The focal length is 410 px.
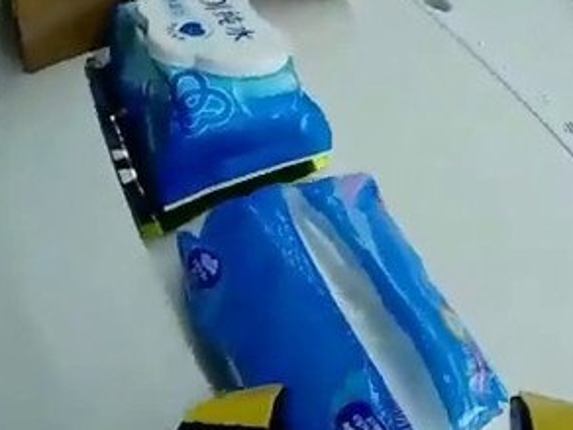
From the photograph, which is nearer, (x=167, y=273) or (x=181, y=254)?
(x=181, y=254)

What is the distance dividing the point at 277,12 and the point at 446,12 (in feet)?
0.68

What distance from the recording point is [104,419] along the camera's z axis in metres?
0.16

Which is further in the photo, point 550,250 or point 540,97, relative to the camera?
point 540,97

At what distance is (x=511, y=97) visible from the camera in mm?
339

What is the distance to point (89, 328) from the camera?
177mm

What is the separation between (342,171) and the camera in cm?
25.1

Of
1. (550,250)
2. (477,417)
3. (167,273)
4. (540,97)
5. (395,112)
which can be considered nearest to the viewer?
(477,417)

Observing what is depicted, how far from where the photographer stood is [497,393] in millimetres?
136

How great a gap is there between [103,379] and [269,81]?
0.16m

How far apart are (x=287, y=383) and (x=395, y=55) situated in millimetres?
293

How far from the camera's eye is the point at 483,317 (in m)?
0.21

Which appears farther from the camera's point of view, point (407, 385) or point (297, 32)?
point (297, 32)

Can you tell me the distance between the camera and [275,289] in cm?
14.5

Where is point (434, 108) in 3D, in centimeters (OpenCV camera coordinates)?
(11.4, -8.4, 30.3)

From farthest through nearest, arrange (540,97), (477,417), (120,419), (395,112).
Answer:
(540,97), (395,112), (120,419), (477,417)

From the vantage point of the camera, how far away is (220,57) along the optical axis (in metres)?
0.18

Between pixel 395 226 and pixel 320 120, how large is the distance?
7.4 centimetres

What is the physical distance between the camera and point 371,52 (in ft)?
1.08

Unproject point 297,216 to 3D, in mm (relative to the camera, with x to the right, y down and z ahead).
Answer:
(4, 1, 157)

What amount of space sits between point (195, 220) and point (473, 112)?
242 mm

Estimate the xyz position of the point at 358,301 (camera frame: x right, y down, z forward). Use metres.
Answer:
(0.024, 0.030, 0.140)

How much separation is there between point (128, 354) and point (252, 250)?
8.3 centimetres
